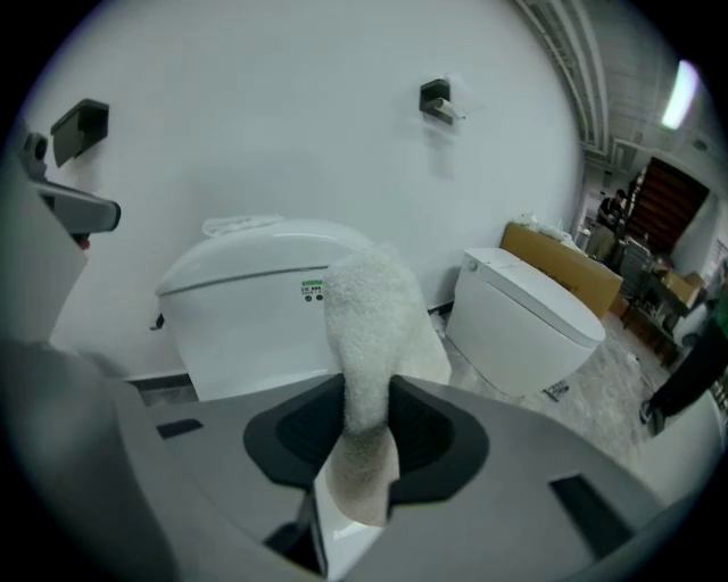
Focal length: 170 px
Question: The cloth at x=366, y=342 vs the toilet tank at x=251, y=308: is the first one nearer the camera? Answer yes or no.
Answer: yes

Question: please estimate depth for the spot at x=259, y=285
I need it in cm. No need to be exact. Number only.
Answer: 22

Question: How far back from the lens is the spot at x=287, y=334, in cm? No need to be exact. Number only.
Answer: 27

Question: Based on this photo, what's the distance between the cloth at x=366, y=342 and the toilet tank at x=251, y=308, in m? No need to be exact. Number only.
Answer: 0.21

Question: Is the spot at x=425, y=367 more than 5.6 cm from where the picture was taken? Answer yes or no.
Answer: yes

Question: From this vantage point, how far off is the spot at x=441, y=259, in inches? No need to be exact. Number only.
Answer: 33

